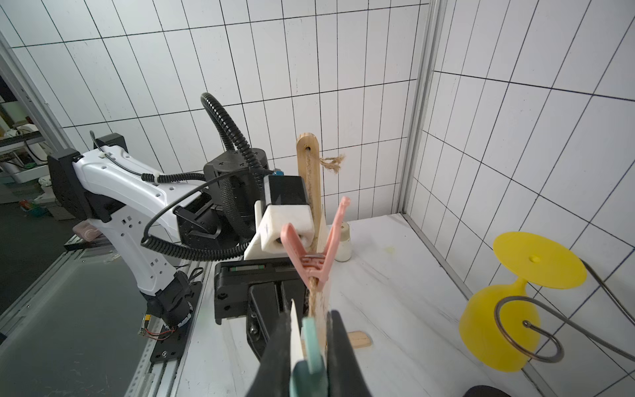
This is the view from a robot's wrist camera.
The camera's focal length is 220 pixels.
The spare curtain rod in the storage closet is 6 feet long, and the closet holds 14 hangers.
<question>Nearer to camera: the point at (312, 343), or the pink clothespin at (315, 258)? Answer in a sentence.</question>
<answer>It's the point at (312, 343).</answer>
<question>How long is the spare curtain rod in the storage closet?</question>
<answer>The spare curtain rod is 6 feet long.</answer>
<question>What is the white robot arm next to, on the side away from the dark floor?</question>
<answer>The white robot arm is next to a white marble-patterned tabletop.</answer>
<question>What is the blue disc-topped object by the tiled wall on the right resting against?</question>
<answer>The disc-topped object on the right is yellow, not blue, and it is by the white tiled wall.</answer>
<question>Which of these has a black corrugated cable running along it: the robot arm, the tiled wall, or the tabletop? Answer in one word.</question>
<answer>Arm</answer>
